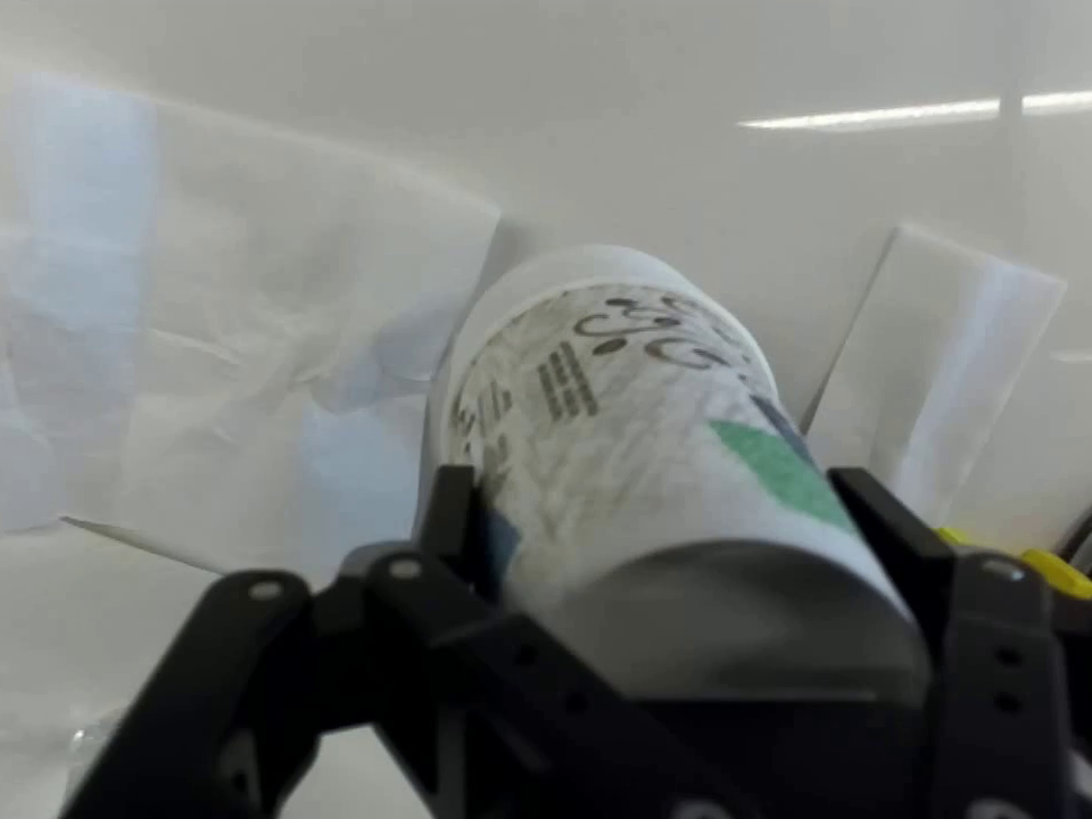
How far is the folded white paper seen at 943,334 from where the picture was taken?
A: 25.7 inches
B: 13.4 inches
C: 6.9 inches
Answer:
B
